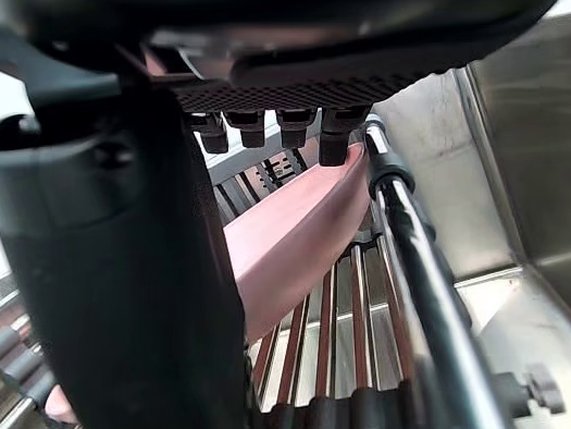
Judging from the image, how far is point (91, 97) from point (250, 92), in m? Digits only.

0.032

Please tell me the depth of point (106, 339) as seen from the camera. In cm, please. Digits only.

5.2

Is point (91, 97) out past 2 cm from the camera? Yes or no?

yes

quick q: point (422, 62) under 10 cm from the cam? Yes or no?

yes

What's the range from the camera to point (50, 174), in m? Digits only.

0.043

